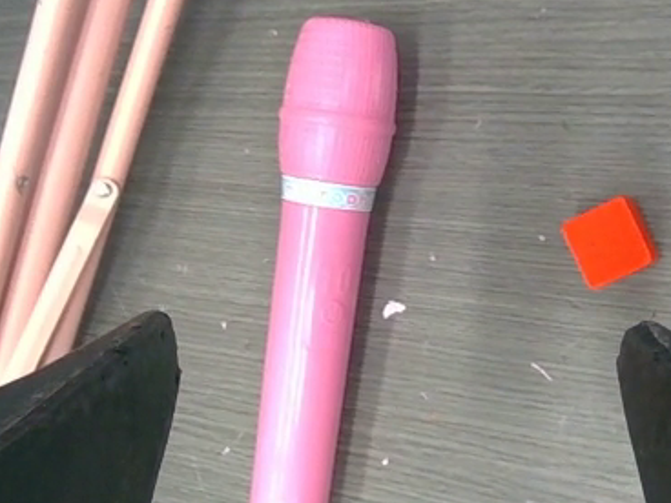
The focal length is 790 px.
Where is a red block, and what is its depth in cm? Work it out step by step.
Position in the image: (608, 241)
Endpoints: (574, 259), (646, 224)
Size in pixels = √((646 − 574)² + (259 − 224)²) = 80 px
True size ≈ 2.7 cm
Distance = focal length × true size ÷ size in pixels = 790 × 2.7 ÷ 80 = 26.7 cm
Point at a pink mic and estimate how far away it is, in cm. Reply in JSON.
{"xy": [323, 287], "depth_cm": 29.9}
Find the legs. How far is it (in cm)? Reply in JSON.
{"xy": [77, 104], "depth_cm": 31.1}
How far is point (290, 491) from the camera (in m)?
0.308
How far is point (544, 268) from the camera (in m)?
0.301
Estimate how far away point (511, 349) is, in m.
0.305
